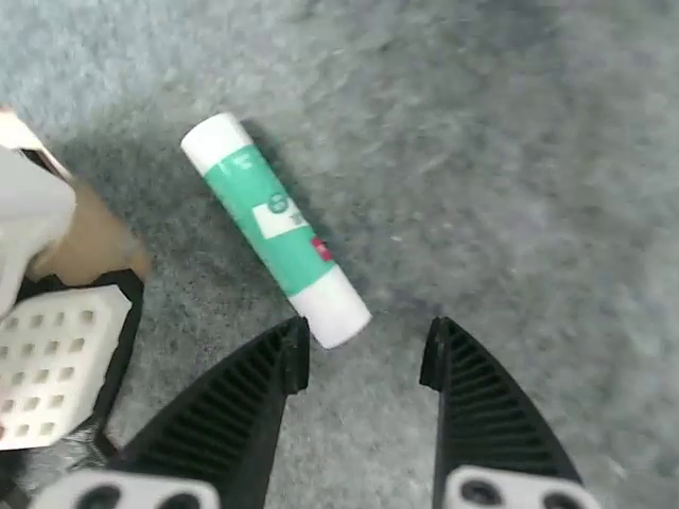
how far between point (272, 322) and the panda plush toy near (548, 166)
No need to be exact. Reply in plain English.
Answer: I don't see any panda plush toy in this image.
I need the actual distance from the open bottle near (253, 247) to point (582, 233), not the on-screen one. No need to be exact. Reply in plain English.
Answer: No open bottle in view, so I can't say.
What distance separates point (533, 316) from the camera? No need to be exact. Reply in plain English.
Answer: The depth is 0.17 metres.
